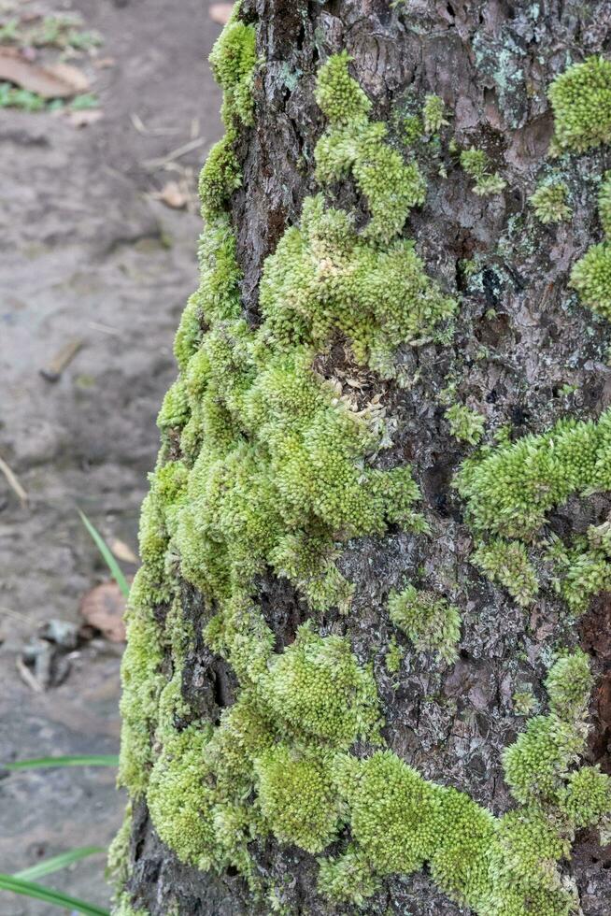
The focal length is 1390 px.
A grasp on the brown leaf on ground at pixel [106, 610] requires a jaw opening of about 35 mm.
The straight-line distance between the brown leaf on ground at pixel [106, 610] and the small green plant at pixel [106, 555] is 289 mm.
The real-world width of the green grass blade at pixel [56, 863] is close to 8 mm.
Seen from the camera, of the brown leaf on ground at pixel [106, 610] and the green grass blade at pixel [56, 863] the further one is the brown leaf on ground.
